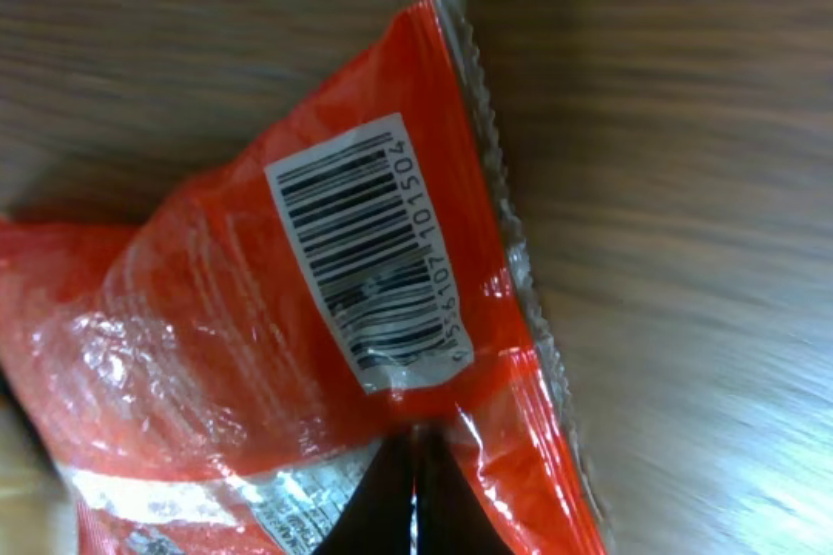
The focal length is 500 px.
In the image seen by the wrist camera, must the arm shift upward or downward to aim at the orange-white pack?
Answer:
Up.
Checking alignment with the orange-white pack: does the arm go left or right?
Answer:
Left.
